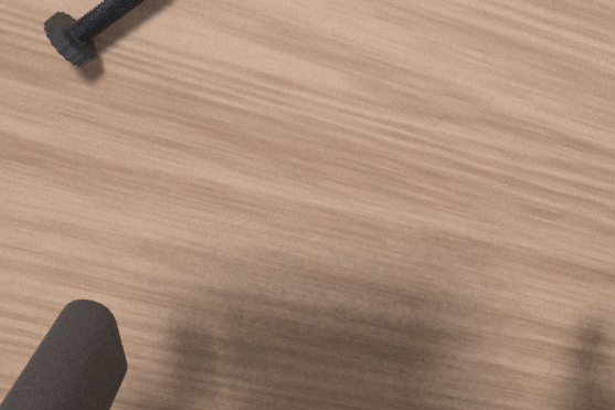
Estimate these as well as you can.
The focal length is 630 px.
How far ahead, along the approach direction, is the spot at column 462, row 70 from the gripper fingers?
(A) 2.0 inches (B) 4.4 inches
(A)
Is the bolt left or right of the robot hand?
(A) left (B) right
(A)
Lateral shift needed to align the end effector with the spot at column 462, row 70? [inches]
0.5 inches to the right
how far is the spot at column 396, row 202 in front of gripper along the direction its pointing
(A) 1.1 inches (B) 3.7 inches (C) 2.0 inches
(C)
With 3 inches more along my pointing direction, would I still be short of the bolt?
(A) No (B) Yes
(A)
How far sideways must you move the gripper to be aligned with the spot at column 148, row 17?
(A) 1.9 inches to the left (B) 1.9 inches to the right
(A)
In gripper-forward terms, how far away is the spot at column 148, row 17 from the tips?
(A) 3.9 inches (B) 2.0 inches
(B)
